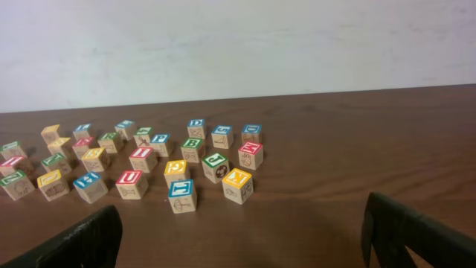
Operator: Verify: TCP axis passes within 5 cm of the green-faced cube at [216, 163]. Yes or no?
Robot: no
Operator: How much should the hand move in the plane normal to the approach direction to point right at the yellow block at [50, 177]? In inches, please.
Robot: The alignment correction needed for the yellow block at [50, 177] in the tool frame is 11.2 in to the left and 5.6 in down.
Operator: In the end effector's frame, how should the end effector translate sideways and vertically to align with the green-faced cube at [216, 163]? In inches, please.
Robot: In the end effector's frame, pointing the fingers straight at the green-faced cube at [216, 163] calls for a shift of 1.2 in to the left and 4.6 in down.
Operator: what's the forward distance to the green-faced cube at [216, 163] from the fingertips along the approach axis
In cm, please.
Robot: 23.0 cm along the approach axis.
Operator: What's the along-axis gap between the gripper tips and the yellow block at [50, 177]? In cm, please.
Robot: Around 22.9 cm forward.
